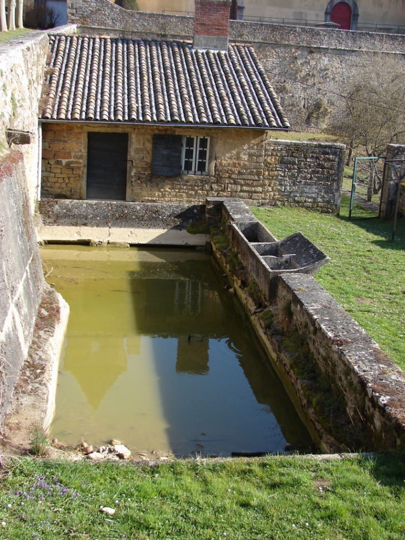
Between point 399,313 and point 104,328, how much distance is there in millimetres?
4317

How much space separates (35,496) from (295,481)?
1.82 metres

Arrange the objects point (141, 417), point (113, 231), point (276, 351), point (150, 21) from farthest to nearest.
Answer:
point (150, 21) > point (113, 231) > point (276, 351) > point (141, 417)

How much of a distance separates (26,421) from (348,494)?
9.27 feet

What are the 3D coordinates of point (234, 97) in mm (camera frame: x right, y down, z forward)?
(883, -4761, 15086)

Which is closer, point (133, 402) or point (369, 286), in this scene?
point (133, 402)

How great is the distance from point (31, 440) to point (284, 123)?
38.7 ft

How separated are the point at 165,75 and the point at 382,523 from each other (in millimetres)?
14139

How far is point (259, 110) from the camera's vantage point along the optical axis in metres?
14.8

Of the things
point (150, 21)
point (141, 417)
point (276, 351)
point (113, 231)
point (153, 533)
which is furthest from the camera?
point (150, 21)

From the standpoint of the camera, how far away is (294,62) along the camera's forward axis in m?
29.9

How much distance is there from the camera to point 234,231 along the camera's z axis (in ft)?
36.3

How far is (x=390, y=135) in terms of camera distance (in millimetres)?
22375

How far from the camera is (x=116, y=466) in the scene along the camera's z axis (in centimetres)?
407

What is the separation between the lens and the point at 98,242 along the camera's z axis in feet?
41.2

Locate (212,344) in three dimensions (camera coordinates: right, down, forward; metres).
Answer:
(0.15, 1.12, 8.15)

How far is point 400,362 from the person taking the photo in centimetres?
595

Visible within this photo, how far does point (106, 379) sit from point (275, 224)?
7066 mm

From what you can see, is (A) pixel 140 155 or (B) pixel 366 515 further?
(A) pixel 140 155

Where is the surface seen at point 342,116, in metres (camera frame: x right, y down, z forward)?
(7.39, -8.07, 28.73)

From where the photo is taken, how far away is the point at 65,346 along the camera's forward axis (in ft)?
25.1

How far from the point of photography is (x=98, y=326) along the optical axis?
8.38m

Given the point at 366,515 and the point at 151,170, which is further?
the point at 151,170
